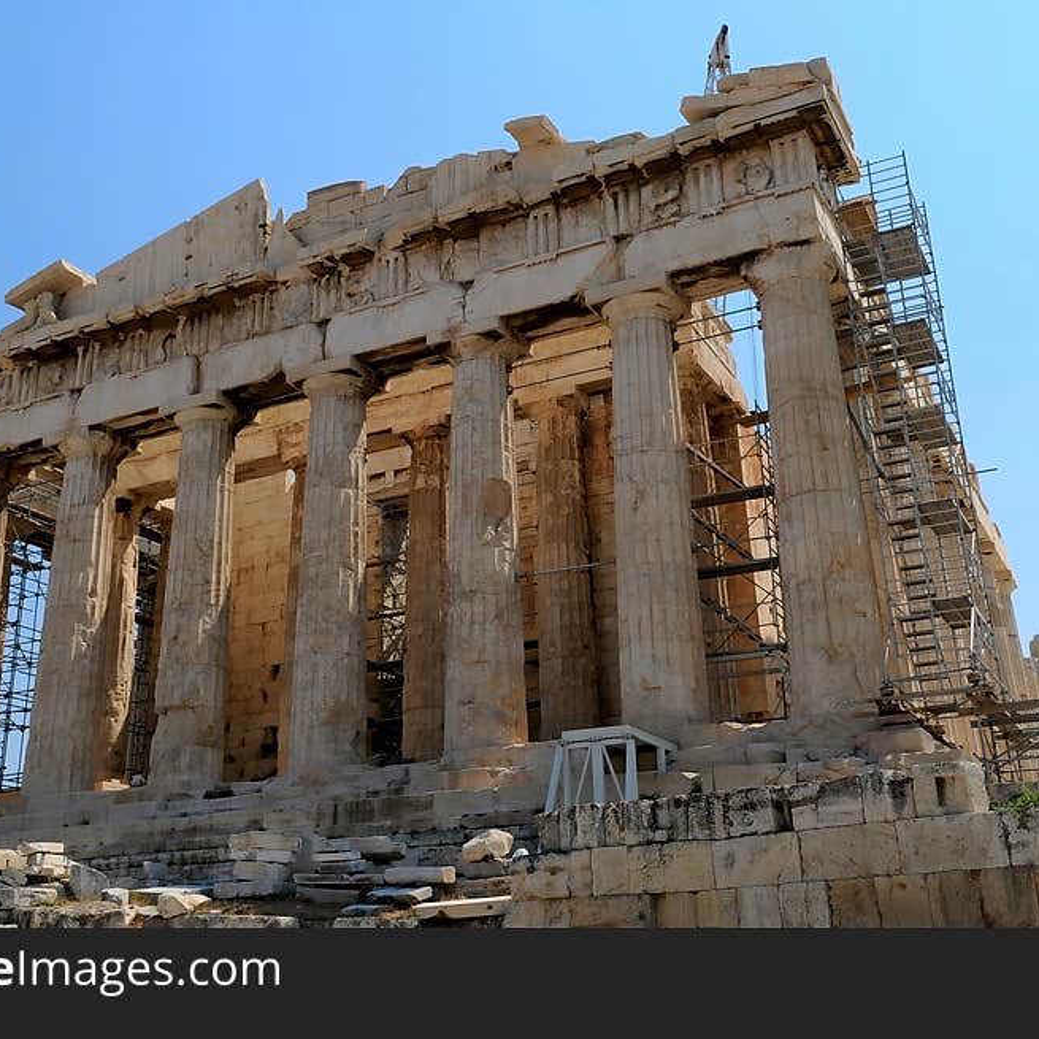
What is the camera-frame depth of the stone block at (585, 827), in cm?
928.9
